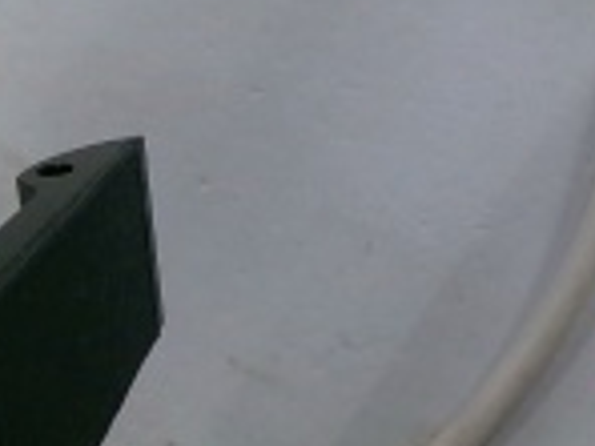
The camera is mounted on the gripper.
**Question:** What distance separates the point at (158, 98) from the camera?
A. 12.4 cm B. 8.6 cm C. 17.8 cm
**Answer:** C

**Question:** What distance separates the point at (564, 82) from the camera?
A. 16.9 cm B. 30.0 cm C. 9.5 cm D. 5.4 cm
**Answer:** A

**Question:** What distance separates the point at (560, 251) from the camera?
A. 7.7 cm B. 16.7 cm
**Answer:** B

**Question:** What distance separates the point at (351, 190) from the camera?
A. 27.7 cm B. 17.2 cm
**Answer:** B

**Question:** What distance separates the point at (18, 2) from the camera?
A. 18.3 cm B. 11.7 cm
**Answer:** A

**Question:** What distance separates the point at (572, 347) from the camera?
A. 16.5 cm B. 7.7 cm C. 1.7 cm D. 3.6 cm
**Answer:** A

